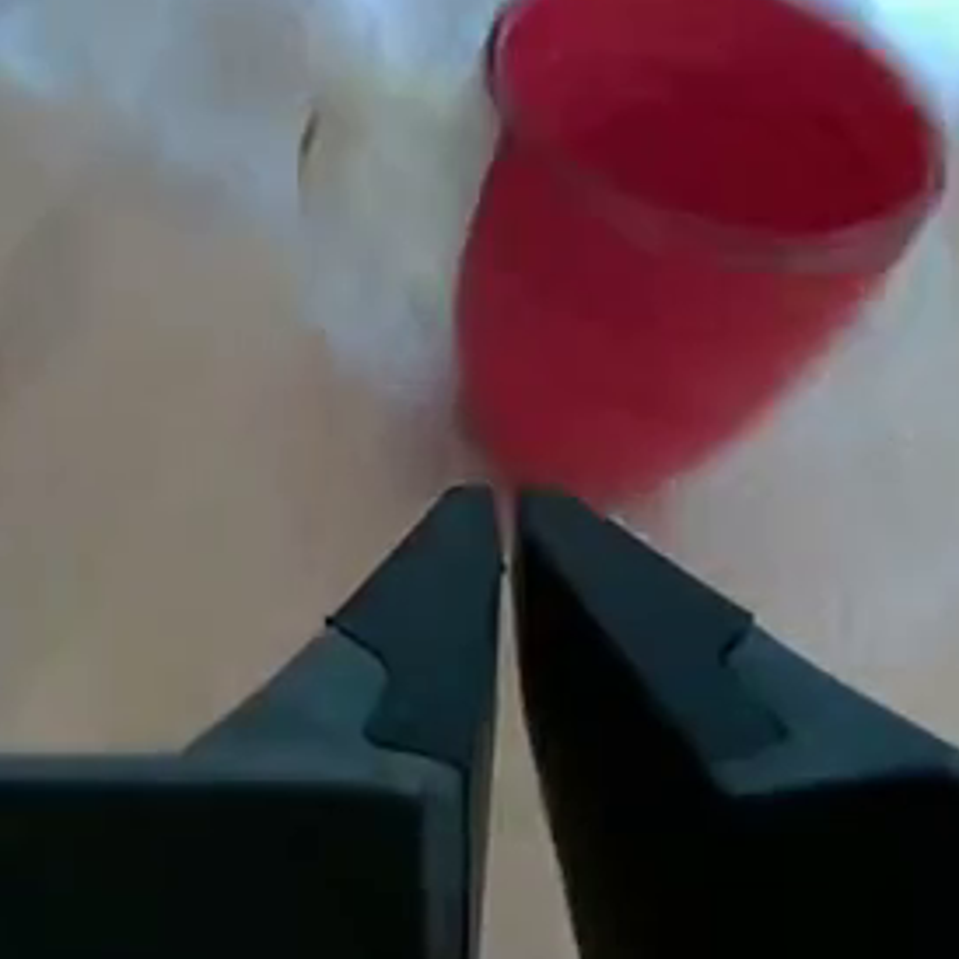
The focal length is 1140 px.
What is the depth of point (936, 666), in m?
0.259
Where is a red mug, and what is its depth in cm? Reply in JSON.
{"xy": [712, 187], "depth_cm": 24.9}
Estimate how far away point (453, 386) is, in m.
0.290
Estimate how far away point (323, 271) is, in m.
0.308
